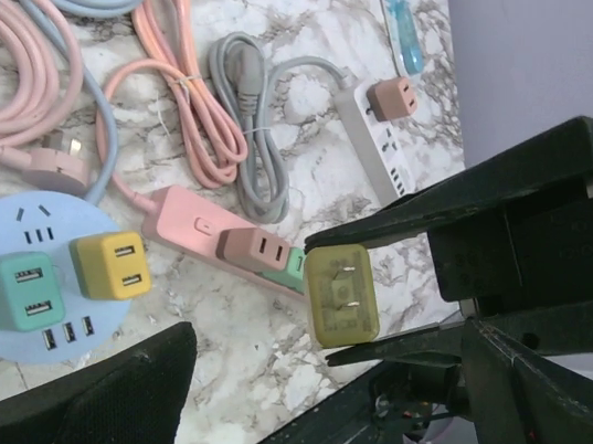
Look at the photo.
### If the yellow adapter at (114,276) stays put and the teal plug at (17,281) is nudged so they separate, which way is the teal plug nudged, right or left, as the camera sees it?
left

### Hauling the teal plug over to the yellow adapter, which side of the teal plug is the trailing side, left or right?
left

